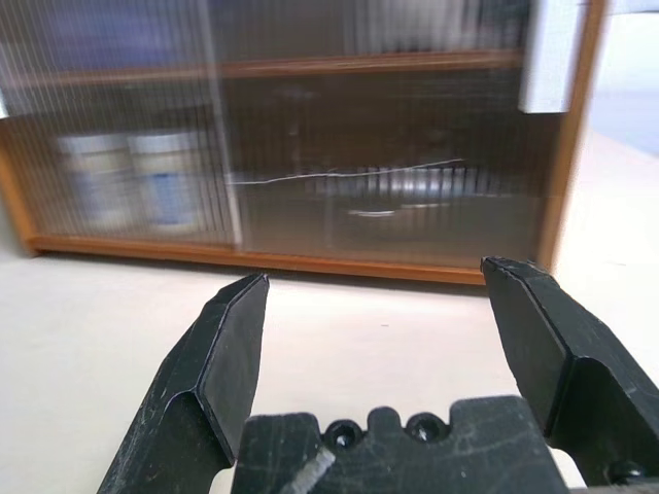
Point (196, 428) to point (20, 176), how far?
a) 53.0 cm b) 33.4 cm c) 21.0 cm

b) 33.4 cm

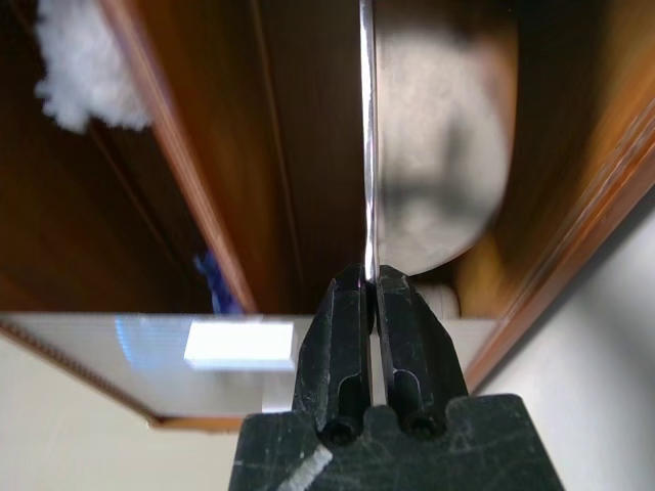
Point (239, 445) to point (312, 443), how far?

1.1 cm

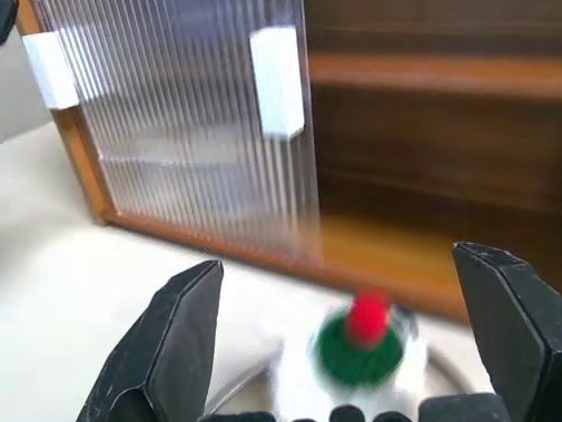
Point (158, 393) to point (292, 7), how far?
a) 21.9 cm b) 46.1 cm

a) 21.9 cm

